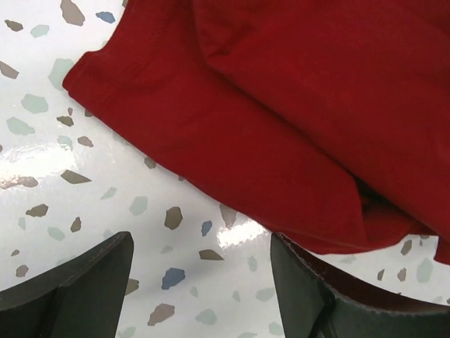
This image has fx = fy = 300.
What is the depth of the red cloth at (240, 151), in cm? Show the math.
Real span ≈ 21.3 cm
Edge pixels: (114, 34), (349, 252)
Apparent span = √((349 − 114)² + (252 − 34)²) = 321 px
Depth = focal length × real span ÷ apparent span = 300 × 21.3 ÷ 321 = 19.9 cm
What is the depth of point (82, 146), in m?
0.197
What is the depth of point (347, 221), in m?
0.185
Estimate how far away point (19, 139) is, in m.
0.190
